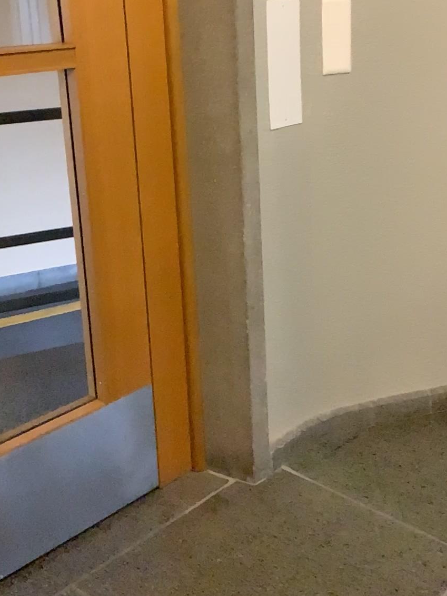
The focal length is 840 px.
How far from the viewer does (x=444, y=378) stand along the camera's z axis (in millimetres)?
2736

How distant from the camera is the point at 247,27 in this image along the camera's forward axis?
2.03 m

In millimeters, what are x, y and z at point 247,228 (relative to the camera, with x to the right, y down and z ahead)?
(61, -179, 2163)

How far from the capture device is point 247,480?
2.41m

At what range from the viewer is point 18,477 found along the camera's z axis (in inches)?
80.2

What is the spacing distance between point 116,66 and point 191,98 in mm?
216

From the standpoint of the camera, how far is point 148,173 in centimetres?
213

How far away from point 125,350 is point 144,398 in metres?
0.15

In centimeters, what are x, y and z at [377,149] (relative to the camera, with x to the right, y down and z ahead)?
(44, -43, 238)

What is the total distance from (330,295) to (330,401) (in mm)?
347

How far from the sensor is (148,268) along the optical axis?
2204mm

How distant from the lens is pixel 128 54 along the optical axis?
6.58ft

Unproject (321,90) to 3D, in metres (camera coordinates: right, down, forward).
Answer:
(0.27, -0.57, 2.26)

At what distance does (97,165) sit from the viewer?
6.48 ft

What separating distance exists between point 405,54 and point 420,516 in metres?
1.25

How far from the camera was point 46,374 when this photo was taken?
3.05 m

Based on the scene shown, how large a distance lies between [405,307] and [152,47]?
1.13 meters
